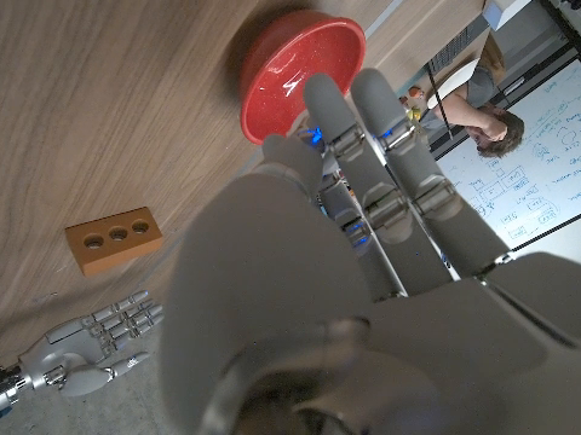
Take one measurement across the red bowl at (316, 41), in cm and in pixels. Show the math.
Physical span ~ 13.3 cm
Opposite edges: (243, 102), (357, 24)
Span in pixels = sqrt((357 - 243)**2 + (102 - 24)**2) = 138 px
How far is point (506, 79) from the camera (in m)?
1.76
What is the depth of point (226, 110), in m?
0.34
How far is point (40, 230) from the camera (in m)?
0.32
